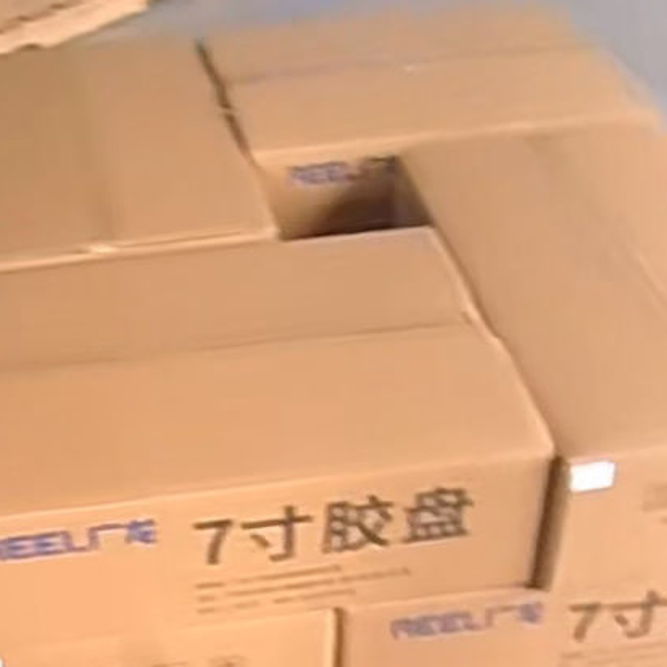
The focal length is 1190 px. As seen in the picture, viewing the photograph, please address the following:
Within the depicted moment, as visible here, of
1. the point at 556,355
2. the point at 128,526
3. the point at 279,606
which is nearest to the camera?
the point at 128,526

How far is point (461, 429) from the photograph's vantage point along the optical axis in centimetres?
116.4

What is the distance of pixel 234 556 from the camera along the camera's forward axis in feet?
3.865

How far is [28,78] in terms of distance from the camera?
1689mm

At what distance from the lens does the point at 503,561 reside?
126.3 cm

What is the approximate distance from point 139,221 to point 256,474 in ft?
1.487

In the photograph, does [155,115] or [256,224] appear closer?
[256,224]

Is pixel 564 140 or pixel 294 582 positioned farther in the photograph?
pixel 564 140

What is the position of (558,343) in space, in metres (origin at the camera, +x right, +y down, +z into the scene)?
(0.262, 0.012, 1.420)

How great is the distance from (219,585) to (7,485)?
0.239 metres

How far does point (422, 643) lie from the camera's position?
1.334 metres

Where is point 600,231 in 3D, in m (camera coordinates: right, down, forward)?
(0.329, -0.127, 1.505)

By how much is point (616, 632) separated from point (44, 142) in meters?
0.928

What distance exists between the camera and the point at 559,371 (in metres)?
1.405

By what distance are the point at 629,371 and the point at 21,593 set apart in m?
0.688

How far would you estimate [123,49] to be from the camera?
1.818 meters

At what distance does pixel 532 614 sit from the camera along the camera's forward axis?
1326 mm

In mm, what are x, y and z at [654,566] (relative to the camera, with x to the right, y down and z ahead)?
(343, 249, 1314)

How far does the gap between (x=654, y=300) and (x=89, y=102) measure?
2.675 ft

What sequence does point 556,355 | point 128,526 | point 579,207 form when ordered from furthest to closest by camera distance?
point 579,207 → point 556,355 → point 128,526

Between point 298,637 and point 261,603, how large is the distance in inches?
3.09

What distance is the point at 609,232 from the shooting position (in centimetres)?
148.9

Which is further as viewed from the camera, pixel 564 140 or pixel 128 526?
pixel 564 140
